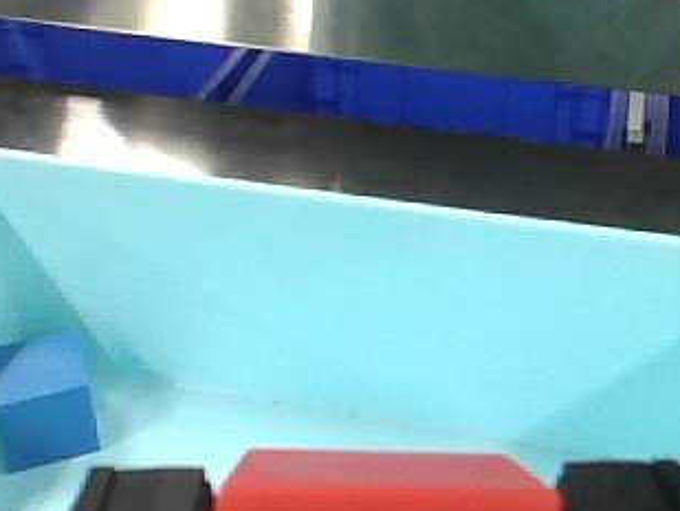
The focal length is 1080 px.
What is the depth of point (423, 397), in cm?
42.8
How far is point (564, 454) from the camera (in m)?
0.425
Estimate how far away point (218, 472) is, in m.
0.412
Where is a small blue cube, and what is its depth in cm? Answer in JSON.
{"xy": [38, 377], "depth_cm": 40.3}
